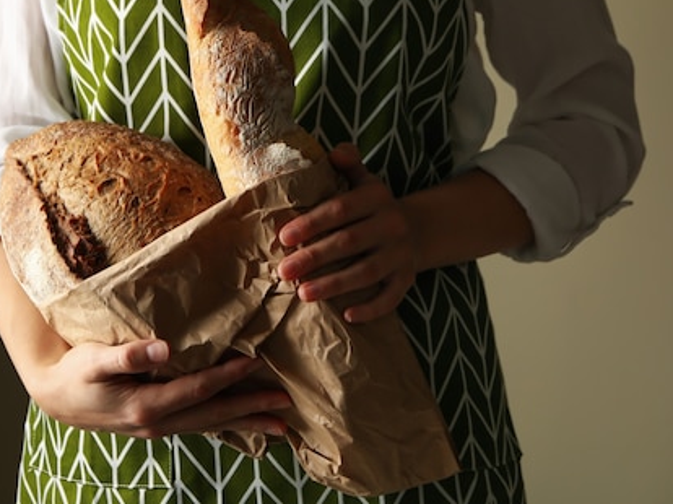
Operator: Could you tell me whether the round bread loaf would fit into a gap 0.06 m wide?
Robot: no
